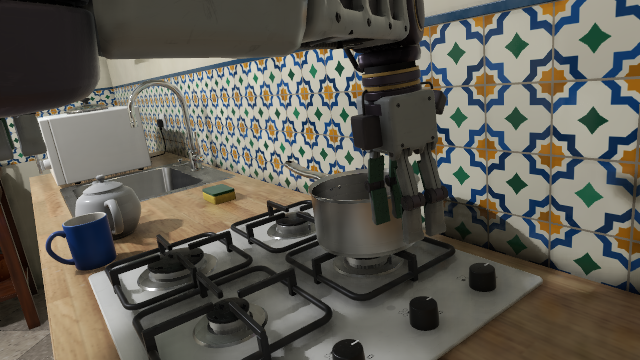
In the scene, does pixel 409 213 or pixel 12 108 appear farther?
pixel 409 213

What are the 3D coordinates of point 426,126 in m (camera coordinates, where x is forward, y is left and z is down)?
(0.443, -0.113, -0.057)

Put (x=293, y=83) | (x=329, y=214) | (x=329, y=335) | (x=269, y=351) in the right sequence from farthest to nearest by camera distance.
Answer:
(x=293, y=83) > (x=329, y=214) > (x=329, y=335) > (x=269, y=351)

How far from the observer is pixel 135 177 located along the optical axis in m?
1.74

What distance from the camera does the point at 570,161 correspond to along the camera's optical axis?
1.838 ft

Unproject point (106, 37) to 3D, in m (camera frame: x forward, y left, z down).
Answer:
(0.128, 0.065, -0.044)

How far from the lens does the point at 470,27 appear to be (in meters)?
0.63

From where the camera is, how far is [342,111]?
93.2 centimetres

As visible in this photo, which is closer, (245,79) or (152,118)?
(245,79)

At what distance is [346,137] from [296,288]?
43.1cm

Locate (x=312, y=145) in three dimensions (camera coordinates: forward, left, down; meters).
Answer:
(1.066, 0.019, -0.088)

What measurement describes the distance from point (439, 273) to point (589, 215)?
8.46 inches

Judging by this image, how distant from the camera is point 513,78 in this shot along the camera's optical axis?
1.958ft

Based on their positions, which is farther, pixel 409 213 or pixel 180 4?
pixel 409 213

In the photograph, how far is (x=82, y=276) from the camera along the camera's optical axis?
0.80 meters

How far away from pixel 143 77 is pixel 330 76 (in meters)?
1.68

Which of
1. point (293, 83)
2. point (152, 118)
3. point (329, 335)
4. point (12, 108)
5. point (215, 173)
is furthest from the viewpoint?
point (152, 118)

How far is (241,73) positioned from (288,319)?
3.002 feet

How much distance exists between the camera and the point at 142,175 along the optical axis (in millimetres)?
1752

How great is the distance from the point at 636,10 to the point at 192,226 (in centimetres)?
89.9

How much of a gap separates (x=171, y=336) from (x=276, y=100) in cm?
74.1

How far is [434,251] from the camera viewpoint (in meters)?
0.70

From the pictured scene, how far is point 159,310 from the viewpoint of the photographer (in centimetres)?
62.8
